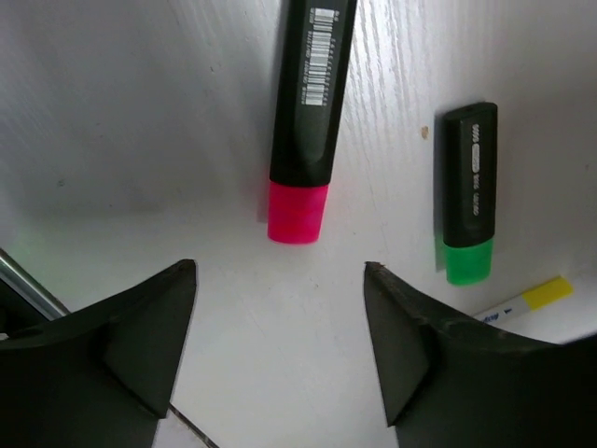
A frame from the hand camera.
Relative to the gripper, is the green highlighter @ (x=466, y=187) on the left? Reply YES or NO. NO
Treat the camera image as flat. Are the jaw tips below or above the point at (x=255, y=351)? In the camera image, the jaw tips are above the point at (x=255, y=351).
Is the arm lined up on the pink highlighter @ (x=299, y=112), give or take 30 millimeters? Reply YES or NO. NO
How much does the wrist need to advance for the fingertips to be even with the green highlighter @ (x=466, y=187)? Looks like 4.6 centimeters.
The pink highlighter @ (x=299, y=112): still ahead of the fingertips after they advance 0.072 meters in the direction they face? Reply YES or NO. NO
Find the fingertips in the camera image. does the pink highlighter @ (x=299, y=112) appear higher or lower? The pink highlighter @ (x=299, y=112) is higher in the camera image.
